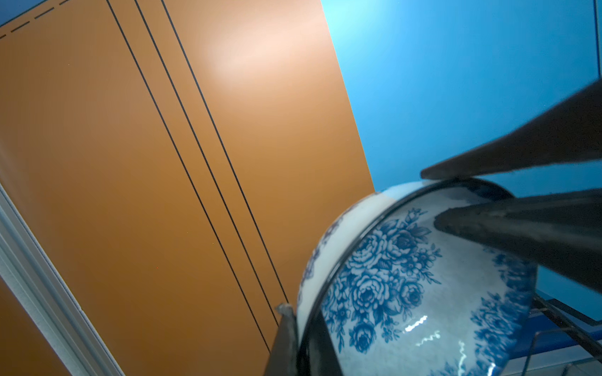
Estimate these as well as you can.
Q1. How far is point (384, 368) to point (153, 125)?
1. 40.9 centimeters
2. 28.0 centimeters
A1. 1

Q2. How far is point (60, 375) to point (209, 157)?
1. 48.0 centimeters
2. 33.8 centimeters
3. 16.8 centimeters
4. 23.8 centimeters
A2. 1

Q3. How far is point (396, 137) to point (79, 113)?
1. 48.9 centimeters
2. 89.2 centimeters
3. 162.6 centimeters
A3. 1

